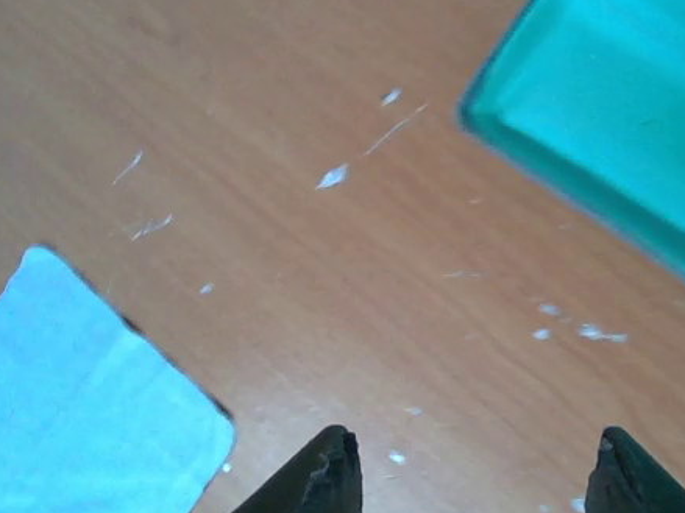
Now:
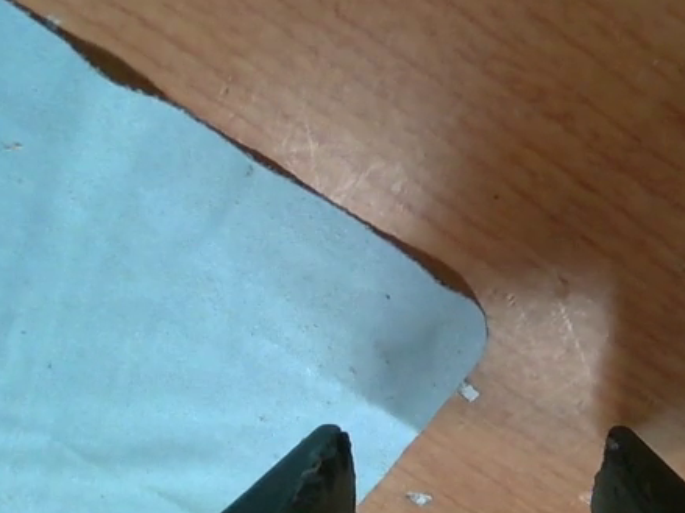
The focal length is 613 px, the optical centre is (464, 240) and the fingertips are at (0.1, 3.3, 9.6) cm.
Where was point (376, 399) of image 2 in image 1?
[189, 472]
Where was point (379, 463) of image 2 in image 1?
[184, 510]
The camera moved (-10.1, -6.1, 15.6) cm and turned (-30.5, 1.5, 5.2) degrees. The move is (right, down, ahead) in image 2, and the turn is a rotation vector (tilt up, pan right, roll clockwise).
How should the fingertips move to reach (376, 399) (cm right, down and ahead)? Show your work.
Match in image 1: (189, 472)
Lens distortion: small
With the camera's turn undone = (189, 472) rotated by (30.5, -1.5, -5.2) degrees = (193, 159)
Shift in y = 159 − 399 = -240 px
Pixels from centre = 159 − 240 = -81 px
Depth = (focal length × move down − pixels from centre × move ahead) / shift = (613 × (-6.1) − (-81) × 15.6) / (-240) = (-3739.3 − (-1263.6)) / (-240) = -2475.7 / (-240) = 10.3 cm
Right of the camera = (x − centre x) × depth / focal length = (376 − 464) × 10.3 / 613 = -1.5 cm
Down from the camera = (y − centre y) × depth / focal length = (399 − 240) × 10.3 / 613 = 2.7 cm
Offset = (right, down, depth) − fingertips = (-1.5, 2.7, 10.3) − (0.1, 3.3, 9.6) = (-1.6, -0.6, 0.7) cm
Is that point where the fingertips would close? maybe
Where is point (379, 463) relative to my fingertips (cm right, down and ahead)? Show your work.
Match in image 1: (184, 510)
Lens distortion: small
With the camera's turn undone = (184, 510) rotated by (30.5, -1.5, -5.2) degrees = (199, 192)
Shift in y = 192 − 463 = -271 px
Pixels from centre = 192 − 240 = -48 px
Depth = (focal length × move down − pixels from centre × move ahead) / shift = (613 × (-6.1) − (-48) × 15.6) / (-271) = (-3739.3 − (-748.8)) / (-271) = -2990.5 / (-271) = 11.0 cm
Right of the camera = (x − centre x) × depth / focal length = (379 − 464) × 11.0 / 613 = -1.5 cm
Down from the camera = (y − centre y) × depth / focal length = (463 − 240) × 11.0 / 613 = 4.0 cm
Offset = (right, down, depth) − fingertips = (-1.5, 4.0, 11.0) − (0.1, 3.3, 9.6) = (-1.6, 0.7, 1.4) cm
Is that point where the fingertips would close? maybe
